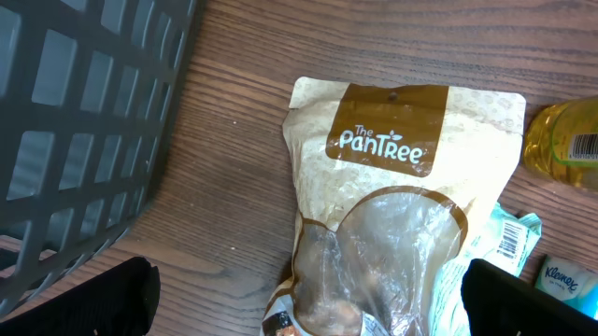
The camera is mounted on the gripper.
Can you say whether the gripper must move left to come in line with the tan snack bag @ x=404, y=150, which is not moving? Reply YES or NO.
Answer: NO
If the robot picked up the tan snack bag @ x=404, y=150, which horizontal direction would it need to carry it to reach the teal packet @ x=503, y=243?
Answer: right
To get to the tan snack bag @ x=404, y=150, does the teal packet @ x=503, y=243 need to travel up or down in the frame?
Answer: up
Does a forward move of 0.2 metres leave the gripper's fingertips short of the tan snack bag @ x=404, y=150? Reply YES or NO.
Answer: NO
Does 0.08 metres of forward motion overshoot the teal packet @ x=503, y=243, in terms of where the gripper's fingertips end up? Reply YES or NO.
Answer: NO
